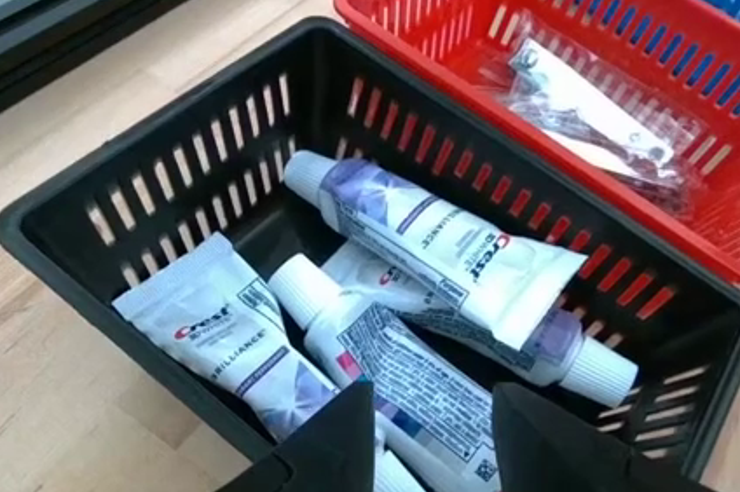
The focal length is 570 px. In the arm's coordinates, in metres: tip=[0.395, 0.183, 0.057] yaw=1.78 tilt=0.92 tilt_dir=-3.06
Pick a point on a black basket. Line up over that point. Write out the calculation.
Black basket: at (84, 231)
Spot straight below the gripper: (397, 477)
Gap right in the picture ≈ -0.081 m
Gap up in the picture ≈ 0.047 m
Picture right, in the arm's axes = (cos(yaw), sin(yaw)) = (cos(1.78), sin(1.78)) = (-0.208, 0.978)
Picture up, in the arm's axes = (-sin(yaw), cos(yaw)) = (-0.978, -0.208)
Move = gap right × picture right + gap up × picture up = -0.081 × (-0.208, 0.978) + 0.047 × (-0.978, -0.208) = (-0.029, -0.089) m
New position = tip + move = (0.395, 0.183) + (-0.029, -0.089) = (0.366, 0.094) m
Length of the move = √((-0.029)² + (-0.089)²) = 0.094 m
Lined up to begin with (within 0.02 m)? 0.094 ≥ 0.02, so no
